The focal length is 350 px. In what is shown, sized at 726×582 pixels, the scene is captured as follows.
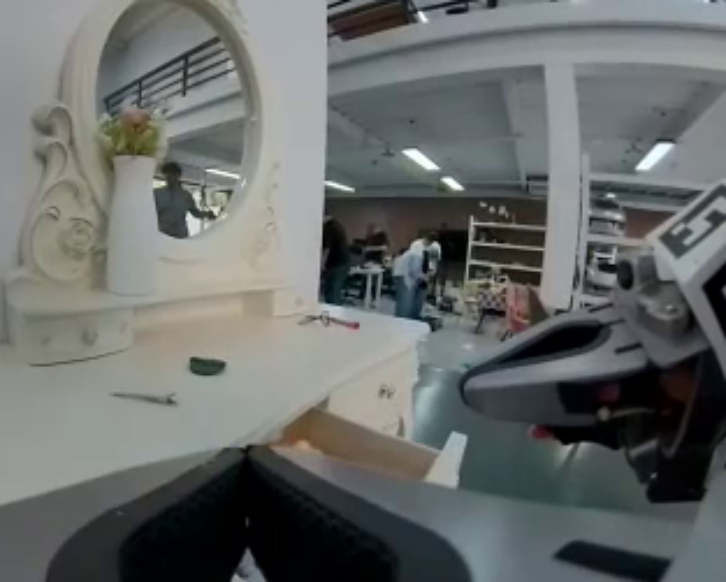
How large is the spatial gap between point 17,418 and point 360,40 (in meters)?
3.570

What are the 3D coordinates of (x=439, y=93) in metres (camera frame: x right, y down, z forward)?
(0.864, -1.970, 3.407)

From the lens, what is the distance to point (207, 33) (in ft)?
2.215

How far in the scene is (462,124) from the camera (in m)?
4.245

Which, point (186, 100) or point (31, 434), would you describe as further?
point (186, 100)

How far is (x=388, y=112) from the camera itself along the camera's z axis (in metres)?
4.001

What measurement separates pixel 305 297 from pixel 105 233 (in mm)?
538

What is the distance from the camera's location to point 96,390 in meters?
0.334

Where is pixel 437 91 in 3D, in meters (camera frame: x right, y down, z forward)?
(0.836, -1.980, 3.377)

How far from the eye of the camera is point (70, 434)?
241 millimetres

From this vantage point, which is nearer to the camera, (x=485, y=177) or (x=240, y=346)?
(x=240, y=346)

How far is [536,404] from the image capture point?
18.9 centimetres

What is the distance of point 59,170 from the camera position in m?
0.411

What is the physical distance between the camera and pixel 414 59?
9.077 ft

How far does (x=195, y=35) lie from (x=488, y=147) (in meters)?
4.822

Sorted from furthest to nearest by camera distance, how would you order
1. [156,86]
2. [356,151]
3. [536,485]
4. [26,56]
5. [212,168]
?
[356,151] → [536,485] → [212,168] → [156,86] → [26,56]

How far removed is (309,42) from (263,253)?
79.0 centimetres

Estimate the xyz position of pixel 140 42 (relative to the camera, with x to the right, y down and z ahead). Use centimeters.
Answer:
(-41.6, -52.3, 52.0)

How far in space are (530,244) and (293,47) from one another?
558.6 cm

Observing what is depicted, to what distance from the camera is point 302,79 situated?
1.040 metres

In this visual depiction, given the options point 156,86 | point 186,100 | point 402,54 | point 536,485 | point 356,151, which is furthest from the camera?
point 356,151

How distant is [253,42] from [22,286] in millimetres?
815

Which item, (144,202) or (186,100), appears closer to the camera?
(144,202)
